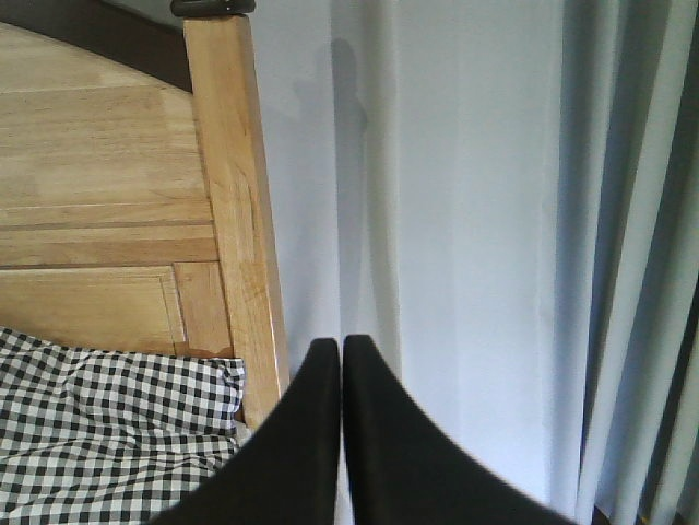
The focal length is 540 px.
the spot at (151, 232) distance from viewpoint - 26.8 inches
3D dist the spot at (151, 232) to the spot at (680, 241) - 29.9 inches
the spot at (332, 65) z-depth - 28.3 inches
d(the spot at (487, 453), the spot at (419, 365)) - 7.5 inches
the spot at (92, 310) depth estimate - 28.6 inches
camera range to the spot at (487, 453) - 32.6 inches
the spot at (480, 426) depth value - 32.4 inches
